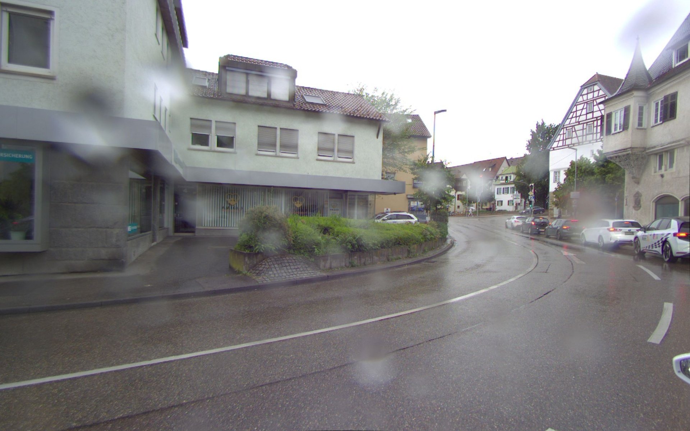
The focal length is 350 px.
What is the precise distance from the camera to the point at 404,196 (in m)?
34.3

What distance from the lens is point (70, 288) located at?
27.8 feet

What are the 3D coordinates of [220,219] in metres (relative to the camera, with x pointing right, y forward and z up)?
(-6.49, 18.08, -0.07)

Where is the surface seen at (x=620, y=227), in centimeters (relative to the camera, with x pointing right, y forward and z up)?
(1335, 1729, -42)

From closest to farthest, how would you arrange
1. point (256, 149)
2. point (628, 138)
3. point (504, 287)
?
point (504, 287), point (256, 149), point (628, 138)

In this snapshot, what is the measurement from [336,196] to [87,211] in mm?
13687

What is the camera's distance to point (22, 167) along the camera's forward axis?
12668 mm

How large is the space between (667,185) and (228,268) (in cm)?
2473

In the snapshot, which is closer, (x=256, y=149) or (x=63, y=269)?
(x=63, y=269)

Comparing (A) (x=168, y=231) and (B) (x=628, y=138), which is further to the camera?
(B) (x=628, y=138)

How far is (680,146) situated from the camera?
19.8 meters

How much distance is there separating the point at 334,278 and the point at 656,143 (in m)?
22.6

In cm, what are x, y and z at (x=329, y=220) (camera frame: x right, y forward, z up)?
(-69, 1321, -9)

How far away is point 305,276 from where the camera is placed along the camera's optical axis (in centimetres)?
916

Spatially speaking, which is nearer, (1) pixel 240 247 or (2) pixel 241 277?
(2) pixel 241 277

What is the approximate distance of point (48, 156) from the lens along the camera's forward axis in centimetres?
816

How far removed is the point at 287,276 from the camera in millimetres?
9176

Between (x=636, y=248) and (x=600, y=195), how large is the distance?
71.2 feet

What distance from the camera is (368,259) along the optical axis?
1174cm

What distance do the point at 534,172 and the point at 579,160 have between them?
32635mm

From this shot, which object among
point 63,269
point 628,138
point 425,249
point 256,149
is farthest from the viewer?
point 628,138

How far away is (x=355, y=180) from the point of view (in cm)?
1957

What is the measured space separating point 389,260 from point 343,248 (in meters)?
2.35
